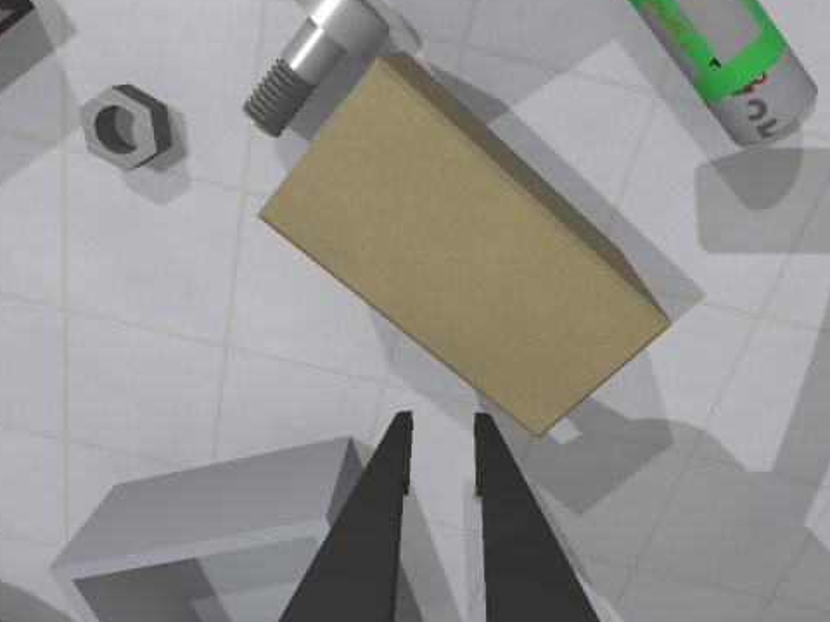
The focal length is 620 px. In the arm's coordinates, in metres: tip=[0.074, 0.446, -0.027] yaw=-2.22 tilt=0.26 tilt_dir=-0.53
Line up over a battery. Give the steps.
Battery: pixel (697, 7)
Spot straight below the gripper: (448, 345)
Error right in the image ≈ 0.054 m
Error up in the image ≈ 0.095 m
Image right, in the arm's axes = (cos(yaw), sin(yaw)) = (cos(-2.22), sin(-2.22)) = (-0.605, -0.797)
Image up, in the arm's axes = (-sin(yaw), cos(yaw)) = (0.797, -0.605)
Move = error right × image right + error up × image up = 0.054 × (-0.605, -0.797) + 0.095 × (0.797, -0.605) = (0.043, -0.101) m
New position = tip + move = (0.074, 0.446) + (0.043, -0.101) = (0.117, 0.345) m
Distance to move = √(0.043² + (-0.101)²) = 0.110 m
Lined up before moving (within 0.02 m)? 0.110 ≥ 0.02, so no
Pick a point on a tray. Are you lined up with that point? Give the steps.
Tray: pixel (217, 600)
Spot straight below the gripper: (448, 345)
Error right in the image ≈ -0.089 m
Error up in the image ≈ -0.114 m
Image right, in the arm's axes = (cos(yaw), sin(yaw)) = (cos(-2.22), sin(-2.22)) = (-0.605, -0.797)
Image up, in the arm's axes = (-sin(yaw), cos(yaw)) = (0.797, -0.605)
Move = error right × image right + error up × image up = -0.089 × (-0.605, -0.797) + (-0.114) × (0.797, -0.605) = (-0.037, 0.140) m
New position = tip + move = (0.074, 0.446) + (-0.037, 0.140) = (0.037, 0.586) m
Distance to move = √((-0.037)² + 0.140²) = 0.145 m
Lined up (within 0.02 m)? 0.145 ≥ 0.02, so no
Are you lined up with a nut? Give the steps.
Nut: pixel (108, 133)
Spot straight below the gripper: (448, 345)
Error right in the image ≈ -0.095 m
Error up in the image ≈ 0.064 m
Image right, in the arm's axes = (cos(yaw), sin(yaw)) = (cos(-2.22), sin(-2.22)) = (-0.605, -0.797)
Image up, in the arm's axes = (-sin(yaw), cos(yaw)) = (0.797, -0.605)
Move = error right × image right + error up × image up = -0.095 × (-0.605, -0.797) + 0.064 × (0.797, -0.605) = (0.108, 0.037) m
New position = tip + move = (0.074, 0.446) + (0.108, 0.037) = (0.182, 0.483) m
Distance to move = √(0.108² + 0.037²) = 0.114 m
Lined up (within 0.02 m)? 0.114 ≥ 0.02, so no
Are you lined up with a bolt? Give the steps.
Bolt: pixel (315, 47)
Spot straight below the gripper: (448, 345)
Error right in the image ≈ -0.032 m
Error up in the image ≈ 0.087 m
Image right, in the arm's axes = (cos(yaw), sin(yaw)) = (cos(-2.22), sin(-2.22)) = (-0.605, -0.797)
Image up, in the arm's axes = (-sin(yaw), cos(yaw)) = (0.797, -0.605)
Move = error right × image right + error up × image up = -0.032 × (-0.605, -0.797) + 0.087 × (0.797, -0.605) = (0.089, -0.027) m
New position = tip + move = (0.074, 0.446) + (0.089, -0.027) = (0.163, 0.419) m
Distance to move = √(0.089² + (-0.027)²) = 0.093 m
Lined up (within 0.02 m)? 0.093 ≥ 0.02, so no
